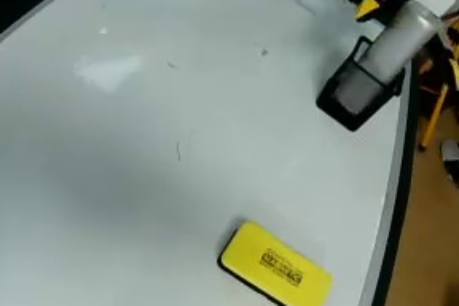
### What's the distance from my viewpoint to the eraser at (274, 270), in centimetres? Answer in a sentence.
From the lens, the eraser at (274, 270) is about 31.5 centimetres away.

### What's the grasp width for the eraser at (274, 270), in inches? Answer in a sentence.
The width across the eraser at (274, 270) works out to 2.1 inches.

